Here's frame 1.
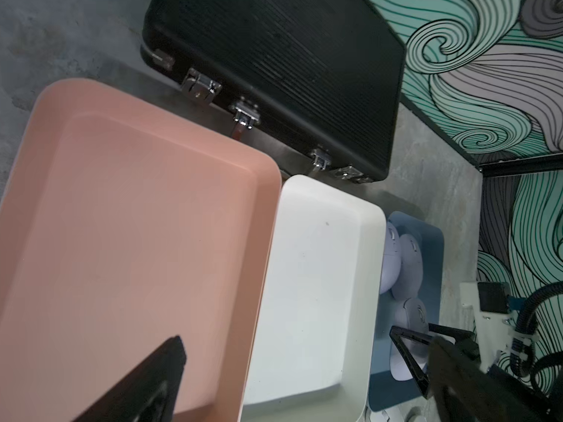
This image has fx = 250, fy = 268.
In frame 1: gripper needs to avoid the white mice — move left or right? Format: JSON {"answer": "left"}
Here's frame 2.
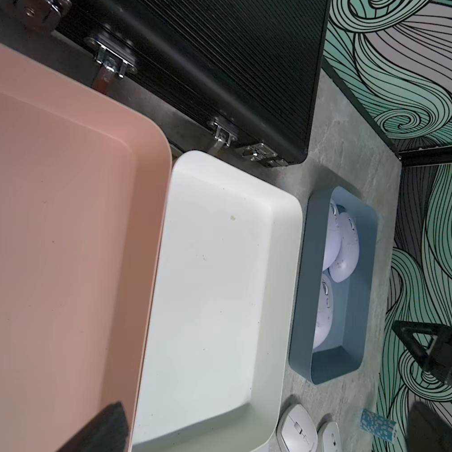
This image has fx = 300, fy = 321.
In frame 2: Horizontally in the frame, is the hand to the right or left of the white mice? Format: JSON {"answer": "left"}
